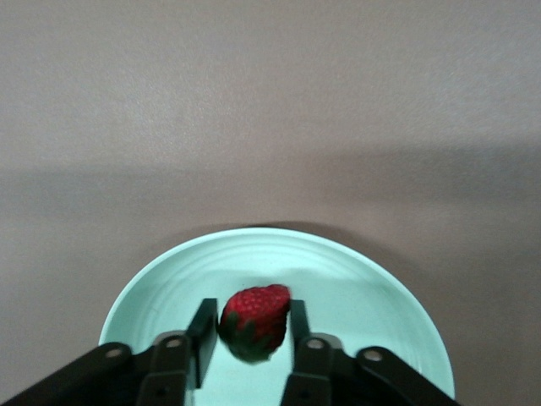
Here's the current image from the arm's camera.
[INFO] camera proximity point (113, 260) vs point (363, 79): Point (363, 79)
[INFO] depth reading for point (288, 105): 18 cm
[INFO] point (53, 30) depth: 18 cm
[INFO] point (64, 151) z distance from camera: 20 cm
